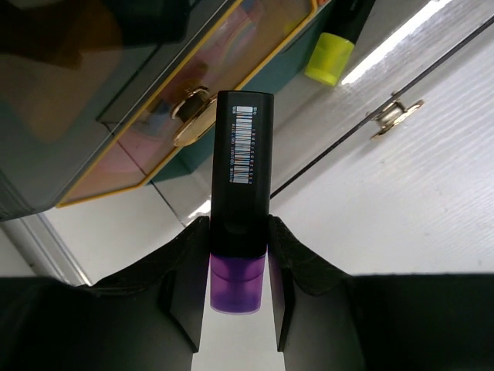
- Next: overall length of the purple-capped highlighter seen at (244, 112). Give it in m. Answer in JSON.
- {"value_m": 0.100}
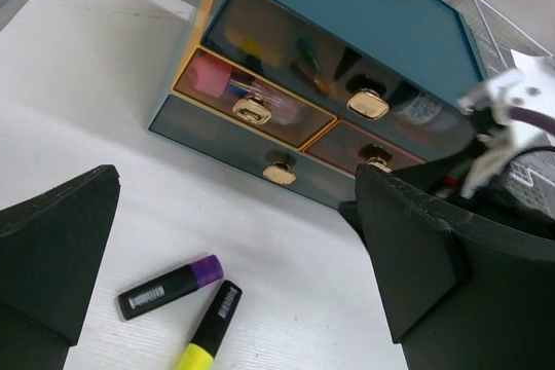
- Next: overall length of the purple-capped black marker seen at (192, 276). Give it in m. Answer in JSON.
- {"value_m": 0.105}
